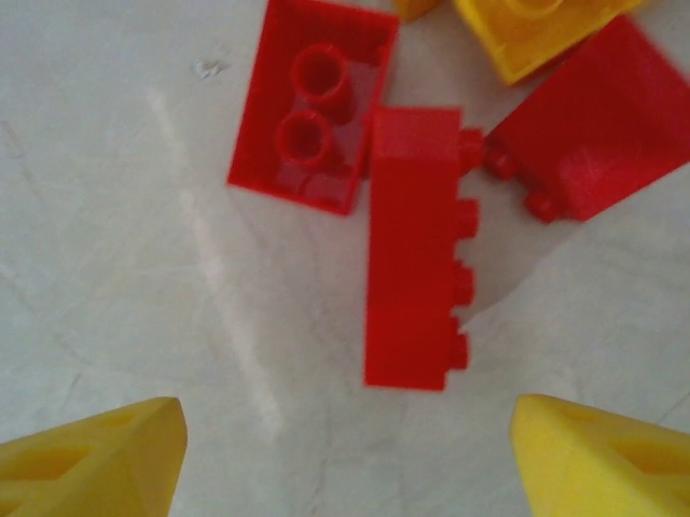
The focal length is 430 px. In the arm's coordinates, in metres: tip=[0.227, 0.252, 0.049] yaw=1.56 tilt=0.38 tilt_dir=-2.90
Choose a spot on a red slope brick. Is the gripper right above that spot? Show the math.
Red slope brick: at (594, 120)
Spot straight below the gripper: (358, 362)
Error right in the picture ≈ 0.052 m
Error up in the picture ≈ 0.064 m
Picture right, in the arm's axes = (cos(yaw), sin(yaw)) = (cos(1.56), sin(1.56)) = (0.011, 1.000)
Picture up, in the arm's axes = (-sin(yaw), cos(yaw)) = (-1.000, 0.011)
Move = error right · picture right + error up · picture up = 0.052 · (0.011, 1.000) + 0.064 · (-1.000, 0.011) = (-0.063, 0.053) m
New position = tip + move = (0.227, 0.252) + (-0.063, 0.053) = (0.164, 0.305) m
Length of the move = √((-0.063)² + 0.053²) = 0.082 m
Lined up (within 0.02 m)? 0.082 ≥ 0.02, so no
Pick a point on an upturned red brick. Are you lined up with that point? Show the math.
Upturned red brick: at (313, 102)
Spot straight below the gripper: (358, 362)
Error right in the picture ≈ -0.009 m
Error up in the picture ≈ 0.072 m
Picture right, in the arm's axes = (cos(yaw), sin(yaw)) = (cos(1.56), sin(1.56)) = (0.011, 1.000)
Picture up, in the arm's axes = (-sin(yaw), cos(yaw)) = (-1.000, 0.011)
Move = error right · picture right + error up · picture up = -0.009 · (0.011, 1.000) + 0.072 · (-1.000, 0.011) = (-0.072, -0.008) m
New position = tip + move = (0.227, 0.252) + (-0.072, -0.008) = (0.155, 0.244) m
Length of the move = √((-0.072)² + (-0.008)²) = 0.072 m
Lined up (within 0.02 m)? 0.072 ≥ 0.02, so no
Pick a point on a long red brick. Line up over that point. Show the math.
Long red brick: at (410, 249)
Spot straight below the gripper: (358, 362)
Error right in the picture ≈ 0.014 m
Error up in the picture ≈ 0.037 m
Picture right, in the arm's axes = (cos(yaw), sin(yaw)) = (cos(1.56), sin(1.56)) = (0.011, 1.000)
Picture up, in the arm's axes = (-sin(yaw), cos(yaw)) = (-1.000, 0.011)
Move = error right · picture right + error up · picture up = 0.014 · (0.011, 1.000) + 0.037 · (-1.000, 0.011) = (-0.037, 0.014) m
New position = tip + move = (0.227, 0.252) + (-0.037, 0.014) = (0.190, 0.266) m
Length of the move = √((-0.037)² + 0.014²) = 0.040 m
Lined up before moving (within 0.02 m)? 0.040 ≥ 0.02, so no
